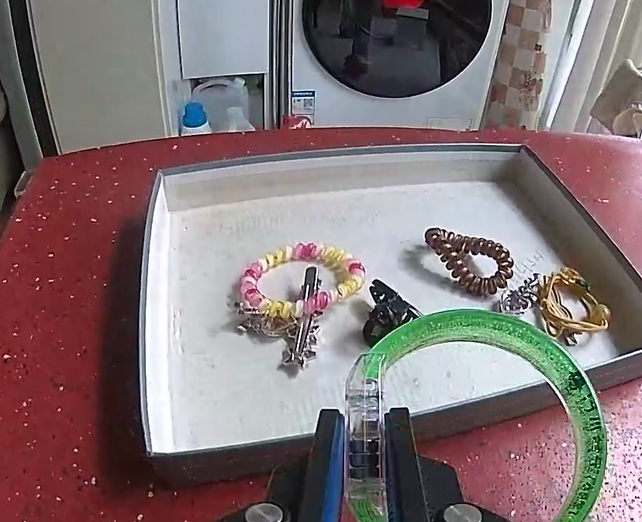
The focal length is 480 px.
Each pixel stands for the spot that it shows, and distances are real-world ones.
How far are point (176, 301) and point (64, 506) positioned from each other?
0.445 feet

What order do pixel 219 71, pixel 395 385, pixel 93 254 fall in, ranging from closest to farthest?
pixel 395 385 → pixel 93 254 → pixel 219 71

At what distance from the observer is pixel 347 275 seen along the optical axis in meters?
0.283

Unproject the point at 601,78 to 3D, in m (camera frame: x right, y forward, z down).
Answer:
(0.740, 1.069, -0.513)

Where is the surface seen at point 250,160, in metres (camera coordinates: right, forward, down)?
(-0.050, 0.330, -0.071)

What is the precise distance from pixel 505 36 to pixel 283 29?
27.30 inches

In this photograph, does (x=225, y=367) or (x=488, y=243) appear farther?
(x=488, y=243)

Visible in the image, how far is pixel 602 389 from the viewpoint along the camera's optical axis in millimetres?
233

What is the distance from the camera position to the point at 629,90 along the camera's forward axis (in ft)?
2.560

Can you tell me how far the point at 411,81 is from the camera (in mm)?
1239

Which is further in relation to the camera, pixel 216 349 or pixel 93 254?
pixel 93 254

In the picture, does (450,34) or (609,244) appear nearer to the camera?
(609,244)

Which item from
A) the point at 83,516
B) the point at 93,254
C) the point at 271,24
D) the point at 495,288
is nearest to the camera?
the point at 83,516

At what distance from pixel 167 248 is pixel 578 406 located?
26.4cm

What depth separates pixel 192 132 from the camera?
3.715 feet

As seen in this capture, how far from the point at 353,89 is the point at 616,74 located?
67.4 centimetres

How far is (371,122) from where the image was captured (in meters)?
1.313

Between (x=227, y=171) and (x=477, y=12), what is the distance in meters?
1.092

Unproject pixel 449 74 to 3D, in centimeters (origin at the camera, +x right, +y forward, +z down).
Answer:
(34.6, 123.2, -52.5)

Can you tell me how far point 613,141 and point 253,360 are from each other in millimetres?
476

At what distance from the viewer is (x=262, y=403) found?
22.9 centimetres

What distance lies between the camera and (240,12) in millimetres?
1084

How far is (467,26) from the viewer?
1135mm
